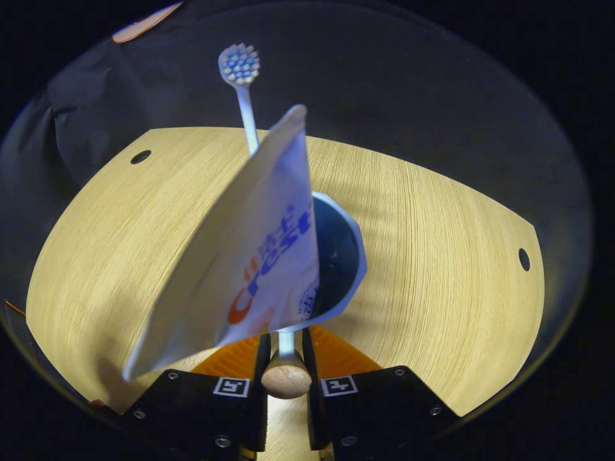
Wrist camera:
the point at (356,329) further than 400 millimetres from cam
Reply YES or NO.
NO.

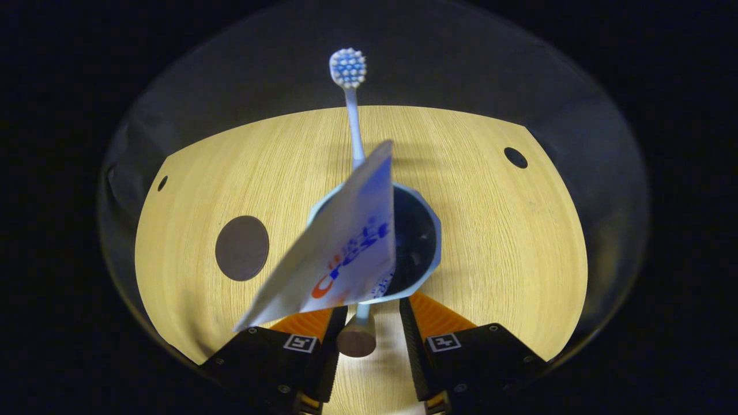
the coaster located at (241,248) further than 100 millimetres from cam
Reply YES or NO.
YES.

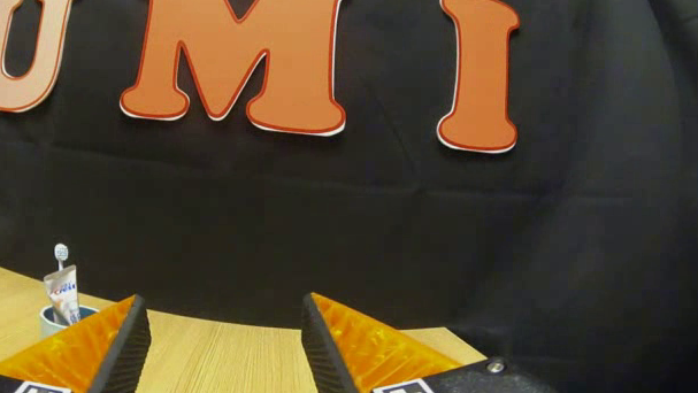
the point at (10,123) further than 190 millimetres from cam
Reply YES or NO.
YES.

